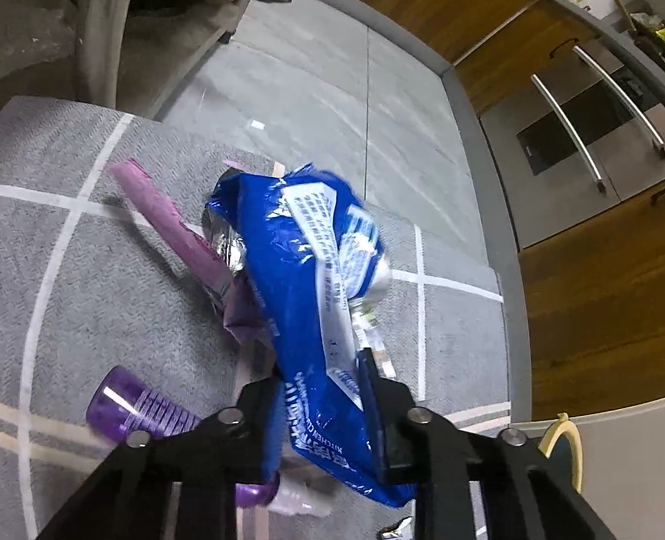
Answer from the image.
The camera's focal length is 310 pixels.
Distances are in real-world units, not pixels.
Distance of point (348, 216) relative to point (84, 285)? 5.3 inches
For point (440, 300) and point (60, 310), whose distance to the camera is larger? point (440, 300)
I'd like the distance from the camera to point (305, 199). 4.6 inches
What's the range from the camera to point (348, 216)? 5.3 inches
